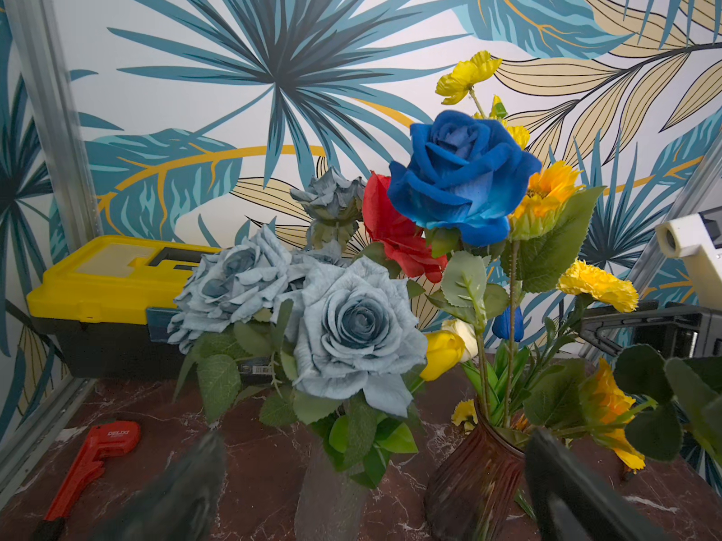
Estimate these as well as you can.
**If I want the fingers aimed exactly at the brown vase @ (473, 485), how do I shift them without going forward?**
115 mm right and 283 mm down

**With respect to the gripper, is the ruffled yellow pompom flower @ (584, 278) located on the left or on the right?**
Right

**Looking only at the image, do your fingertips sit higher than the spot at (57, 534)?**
Yes

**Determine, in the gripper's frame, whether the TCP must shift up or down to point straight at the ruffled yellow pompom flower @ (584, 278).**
Down

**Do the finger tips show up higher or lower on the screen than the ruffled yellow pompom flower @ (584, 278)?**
Lower

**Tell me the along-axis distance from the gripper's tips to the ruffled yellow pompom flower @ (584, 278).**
187 mm

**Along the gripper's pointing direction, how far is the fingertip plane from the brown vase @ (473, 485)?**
146 mm

